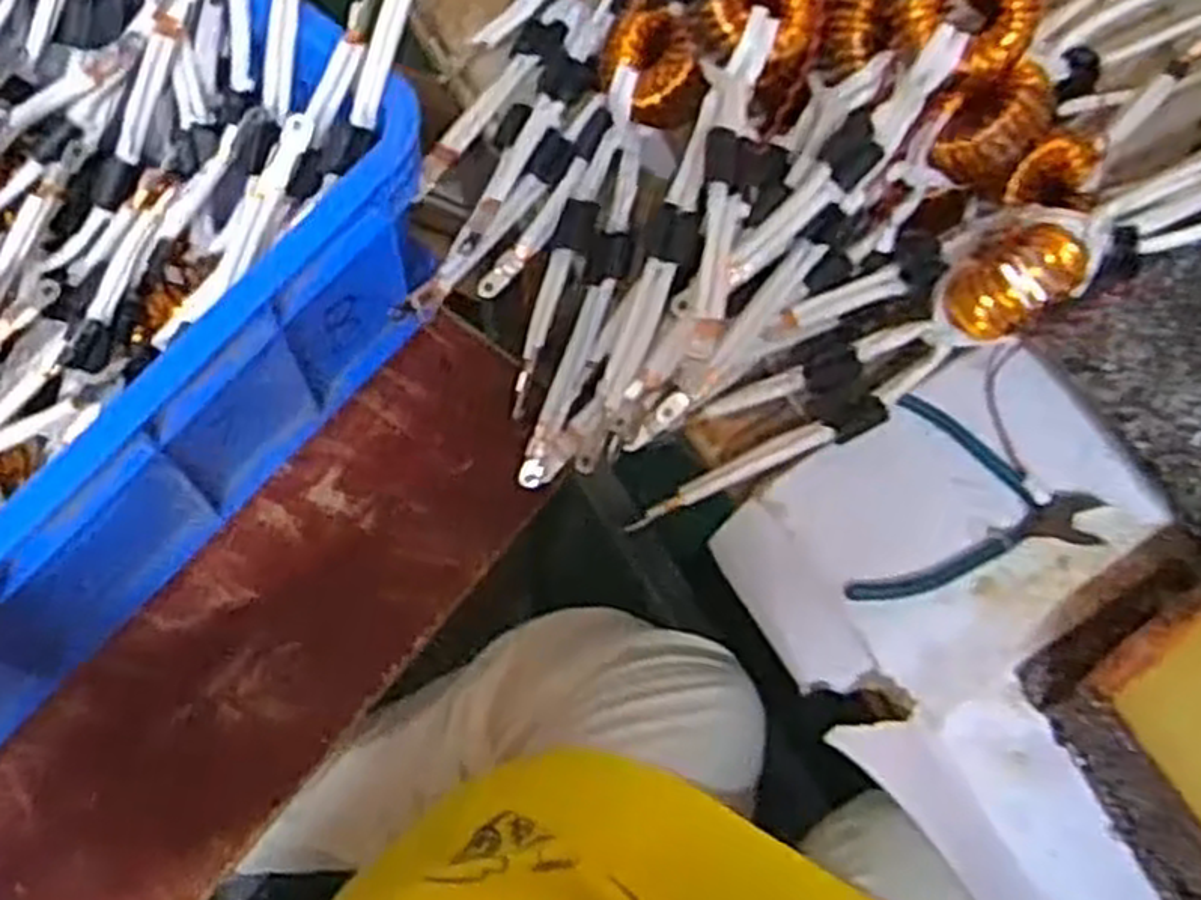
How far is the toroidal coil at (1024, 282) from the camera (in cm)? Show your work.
Opposite edges: (948, 322), (1077, 236)
Physical size parallel to the image plane ≈ 8.6 cm
Size in pixels = √((1077 - 948)² + (322 - 236)²) = 155 px
Focal length ≈ 1100 px
Depth = focal length × physical size / size in pixels = 1100 × 8.6 / 155 = 61.0 cm
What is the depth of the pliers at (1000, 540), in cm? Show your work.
Opposite edges: (845, 595), (1105, 503)
Physical size parallel to the image plane ≈ 15.3 cm
Size in pixels = √((1105 - 845)² + (595 - 503)²) = 276 px
Depth = focal length × physical size / size in pixels = 1100 × 15.3 / 276 = 61.0 cm
